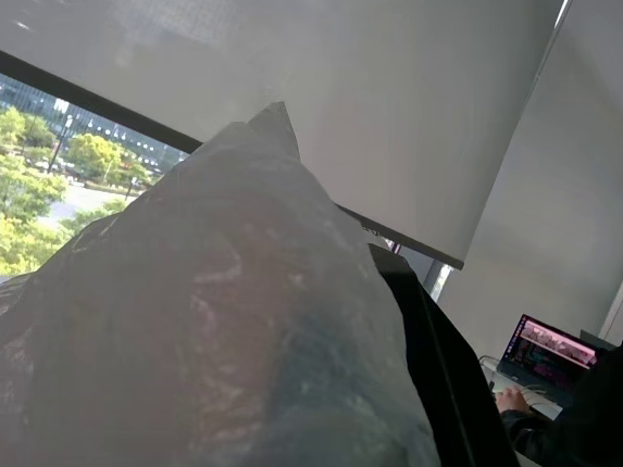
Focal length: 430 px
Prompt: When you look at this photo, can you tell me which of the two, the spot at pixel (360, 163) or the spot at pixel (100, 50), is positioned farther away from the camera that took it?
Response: the spot at pixel (360, 163)

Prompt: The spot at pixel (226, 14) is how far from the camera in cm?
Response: about 72.9 centimetres

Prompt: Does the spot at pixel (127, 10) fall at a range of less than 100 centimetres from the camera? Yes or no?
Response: yes

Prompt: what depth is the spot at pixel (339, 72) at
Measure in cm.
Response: about 88.7 centimetres

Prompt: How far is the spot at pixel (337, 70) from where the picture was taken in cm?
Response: about 88.3 centimetres

